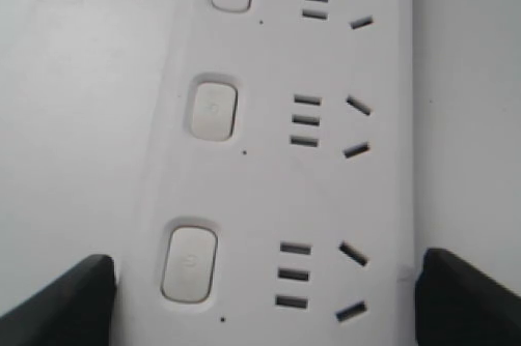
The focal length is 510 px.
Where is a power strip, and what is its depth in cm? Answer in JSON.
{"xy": [265, 306], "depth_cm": 10.8}
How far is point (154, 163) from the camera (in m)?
0.119
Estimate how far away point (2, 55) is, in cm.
16.9
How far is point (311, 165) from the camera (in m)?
0.121
